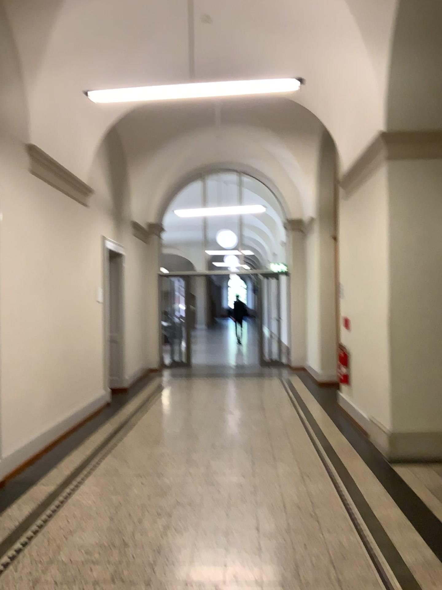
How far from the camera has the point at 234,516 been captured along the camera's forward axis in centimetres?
340

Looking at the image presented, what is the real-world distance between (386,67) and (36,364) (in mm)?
4348

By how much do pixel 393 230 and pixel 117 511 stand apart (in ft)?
11.0

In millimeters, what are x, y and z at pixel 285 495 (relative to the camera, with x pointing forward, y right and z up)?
(3766, 485, -1541)

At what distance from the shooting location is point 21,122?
4668 millimetres

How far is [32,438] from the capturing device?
4.59m

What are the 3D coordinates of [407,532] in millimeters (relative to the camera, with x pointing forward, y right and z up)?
(3125, 1174, -1512)

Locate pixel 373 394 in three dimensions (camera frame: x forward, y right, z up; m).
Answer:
(4.99, 1.53, -1.02)

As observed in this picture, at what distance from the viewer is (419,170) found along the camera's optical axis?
15.3ft

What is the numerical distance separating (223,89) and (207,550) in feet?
9.71

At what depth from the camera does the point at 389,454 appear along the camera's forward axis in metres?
4.55

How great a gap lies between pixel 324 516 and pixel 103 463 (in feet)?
6.85

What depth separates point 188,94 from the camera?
11.2 ft

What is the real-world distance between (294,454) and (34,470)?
2.37m

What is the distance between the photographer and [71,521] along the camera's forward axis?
3357 millimetres

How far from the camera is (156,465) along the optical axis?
4445 mm

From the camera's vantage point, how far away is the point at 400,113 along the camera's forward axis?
181 inches
